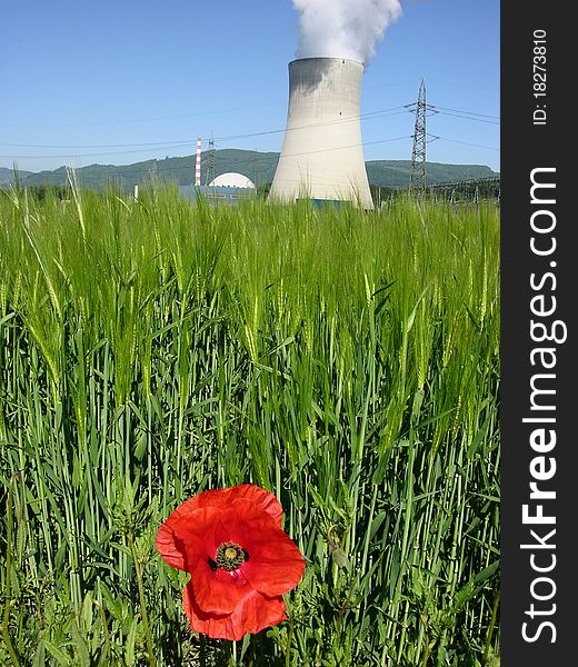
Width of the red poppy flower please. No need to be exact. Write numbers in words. seventy-eight millimetres
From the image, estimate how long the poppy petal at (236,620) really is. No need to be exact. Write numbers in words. fifty-three millimetres
